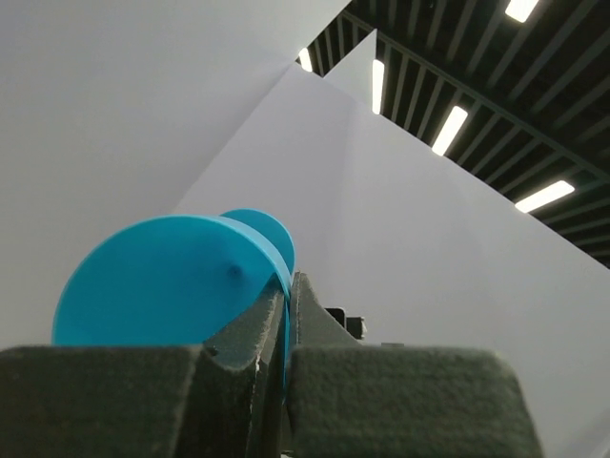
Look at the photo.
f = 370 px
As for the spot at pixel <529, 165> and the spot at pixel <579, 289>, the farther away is the spot at pixel <529, 165>.
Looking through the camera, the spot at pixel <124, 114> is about 62.6 centimeters away.
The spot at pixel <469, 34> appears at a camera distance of 218.2 centimeters.
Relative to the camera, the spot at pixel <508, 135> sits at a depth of 254.0 centimeters.
